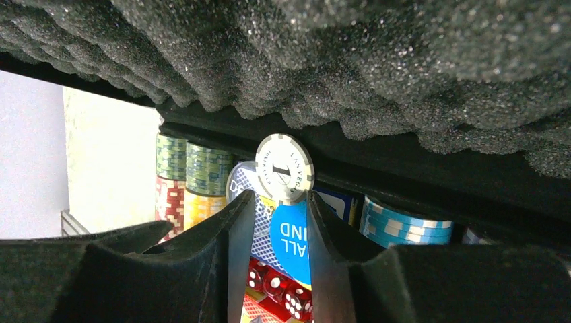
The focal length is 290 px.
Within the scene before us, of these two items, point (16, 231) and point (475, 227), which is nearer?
point (475, 227)

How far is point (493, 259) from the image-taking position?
33 mm

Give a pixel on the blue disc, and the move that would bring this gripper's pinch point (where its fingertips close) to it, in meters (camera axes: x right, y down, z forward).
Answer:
[291, 235], offset (0.006, 0.024, 0.017)

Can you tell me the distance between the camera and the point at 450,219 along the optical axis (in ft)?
0.374

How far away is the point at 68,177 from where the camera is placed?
56.3 centimetres

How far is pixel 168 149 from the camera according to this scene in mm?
234

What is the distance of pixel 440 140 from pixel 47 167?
69.4cm

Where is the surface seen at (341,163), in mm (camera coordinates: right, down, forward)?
(25, 2, 145)

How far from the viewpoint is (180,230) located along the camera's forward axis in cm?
24.6

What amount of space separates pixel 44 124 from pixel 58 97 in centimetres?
5.7

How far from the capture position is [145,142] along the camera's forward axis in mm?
350

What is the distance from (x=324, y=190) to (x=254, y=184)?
0.053 m

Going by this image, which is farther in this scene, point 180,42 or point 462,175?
point 462,175

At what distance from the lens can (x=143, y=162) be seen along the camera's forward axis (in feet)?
1.170

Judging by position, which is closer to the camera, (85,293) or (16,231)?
(85,293)

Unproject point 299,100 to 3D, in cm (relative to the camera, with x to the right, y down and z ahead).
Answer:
(0.4, -2.6, 12.6)

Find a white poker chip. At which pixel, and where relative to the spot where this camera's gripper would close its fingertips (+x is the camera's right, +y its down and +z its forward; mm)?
[284, 169], offset (2, -14, 8)

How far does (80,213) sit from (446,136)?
2.071 ft

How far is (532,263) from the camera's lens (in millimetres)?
33
